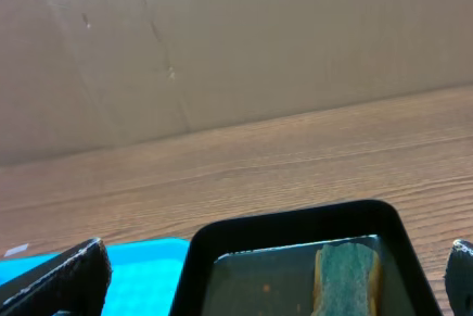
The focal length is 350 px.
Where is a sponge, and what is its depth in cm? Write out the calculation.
Location: (347, 262)
Edge pixels: (315, 283), (378, 288)
Size in pixels = √((378 - 315)² + (288 - 283)²) = 63 px
Actual size ≈ 4.9 cm
Depth = focal length × actual size / size in pixels = 350 × 4.9 / 63 = 27.2 cm
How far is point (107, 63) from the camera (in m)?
0.590
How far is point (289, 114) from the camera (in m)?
0.643
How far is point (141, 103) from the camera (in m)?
0.626
